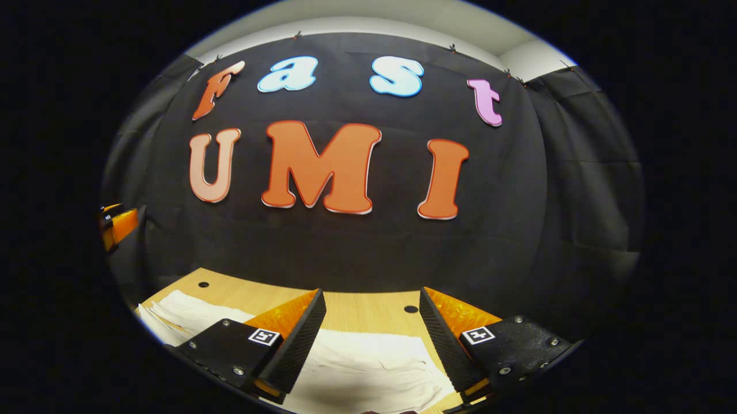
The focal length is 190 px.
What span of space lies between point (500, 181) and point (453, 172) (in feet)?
0.87

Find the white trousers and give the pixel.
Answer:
[374,374]

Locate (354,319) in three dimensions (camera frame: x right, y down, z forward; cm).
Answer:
(-5.3, 40.1, 50.7)

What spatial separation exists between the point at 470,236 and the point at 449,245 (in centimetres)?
10.0

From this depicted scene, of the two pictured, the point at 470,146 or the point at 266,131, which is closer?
the point at 266,131

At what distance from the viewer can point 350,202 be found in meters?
0.55

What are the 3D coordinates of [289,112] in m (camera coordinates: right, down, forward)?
(-0.259, -0.362, 0.474)

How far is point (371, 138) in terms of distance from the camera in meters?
0.52

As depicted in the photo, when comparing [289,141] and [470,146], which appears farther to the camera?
[470,146]

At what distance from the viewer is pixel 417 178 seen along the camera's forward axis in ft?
1.87

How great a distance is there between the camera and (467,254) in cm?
67.7

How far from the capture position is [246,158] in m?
0.47

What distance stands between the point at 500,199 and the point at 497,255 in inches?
11.23

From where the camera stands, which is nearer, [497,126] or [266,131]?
[266,131]

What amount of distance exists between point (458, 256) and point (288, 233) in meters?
0.65

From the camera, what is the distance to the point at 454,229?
2.092ft

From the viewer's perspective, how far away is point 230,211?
49.7cm

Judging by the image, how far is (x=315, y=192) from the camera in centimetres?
52.8
